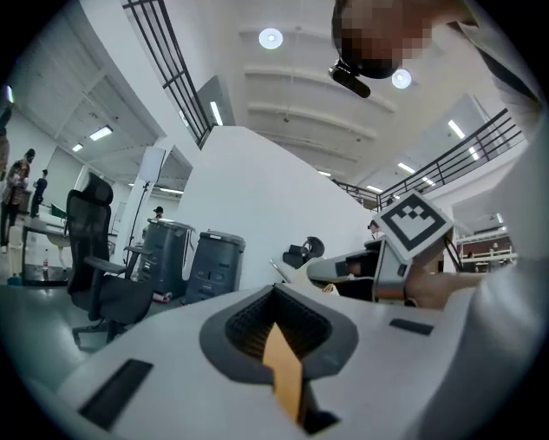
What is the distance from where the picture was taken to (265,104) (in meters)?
4.29

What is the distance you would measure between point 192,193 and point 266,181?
1527mm

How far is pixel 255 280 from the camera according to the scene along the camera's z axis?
83.29 inches

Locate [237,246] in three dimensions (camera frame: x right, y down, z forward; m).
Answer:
(-0.449, 0.315, 1.531)

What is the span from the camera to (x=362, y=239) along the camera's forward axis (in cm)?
248.7

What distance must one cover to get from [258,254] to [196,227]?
1.26 metres

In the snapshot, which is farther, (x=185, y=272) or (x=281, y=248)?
(x=281, y=248)

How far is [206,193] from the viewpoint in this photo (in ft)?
7.80

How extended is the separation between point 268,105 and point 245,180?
4278 millimetres

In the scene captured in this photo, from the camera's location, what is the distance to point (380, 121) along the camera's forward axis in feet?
12.12

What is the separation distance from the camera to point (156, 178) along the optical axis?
1.15 meters

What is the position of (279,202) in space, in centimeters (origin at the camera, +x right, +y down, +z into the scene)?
(9.9, -33.1, 247.1)

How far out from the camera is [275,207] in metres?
2.44

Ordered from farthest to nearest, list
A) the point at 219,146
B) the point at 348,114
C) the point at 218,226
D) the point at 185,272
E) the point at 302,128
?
the point at 302,128 > the point at 348,114 > the point at 219,146 > the point at 218,226 > the point at 185,272

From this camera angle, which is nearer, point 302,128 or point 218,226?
point 218,226

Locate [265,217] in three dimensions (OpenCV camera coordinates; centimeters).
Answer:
(-15.9, -4.8, 238.2)

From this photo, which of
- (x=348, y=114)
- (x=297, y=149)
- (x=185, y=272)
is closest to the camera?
(x=185, y=272)

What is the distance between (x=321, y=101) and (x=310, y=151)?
2719mm

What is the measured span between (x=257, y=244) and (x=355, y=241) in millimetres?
1991

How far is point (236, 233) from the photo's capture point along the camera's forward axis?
2.27 m

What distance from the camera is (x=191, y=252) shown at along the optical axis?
1.79 m

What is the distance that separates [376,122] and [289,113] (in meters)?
3.69
